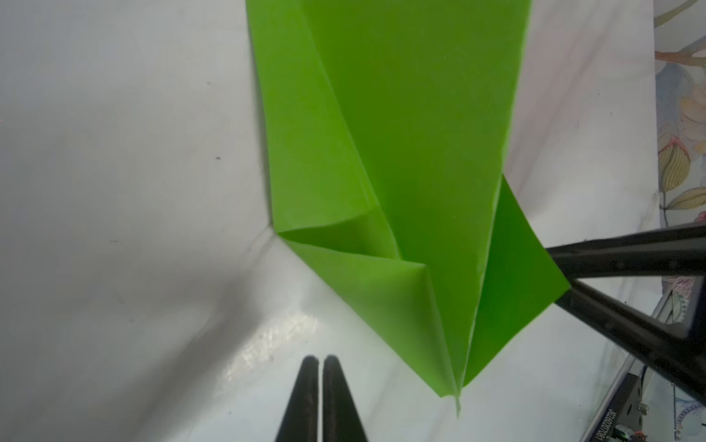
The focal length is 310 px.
Q: Which is closer: pixel (315, 135), pixel (121, 312)?
A: Pixel (121, 312)
Q: Depth of pixel (216, 188) from the viewer? (in cm)
A: 9.7 centimeters
Q: Please compare pixel (347, 203) and pixel (206, 270) and say which is nearer to the camera.
A: Pixel (206, 270)
Q: Of pixel (226, 407) and pixel (687, 426), which has the smaller depth?
A: Pixel (226, 407)
